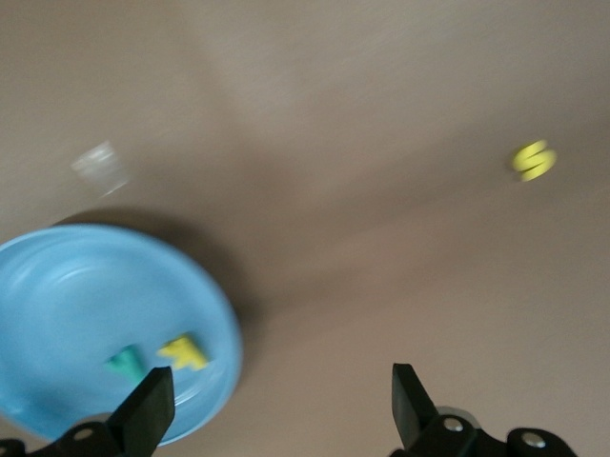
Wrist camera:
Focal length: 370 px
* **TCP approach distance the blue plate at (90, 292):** 112 millimeters
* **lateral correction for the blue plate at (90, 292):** left
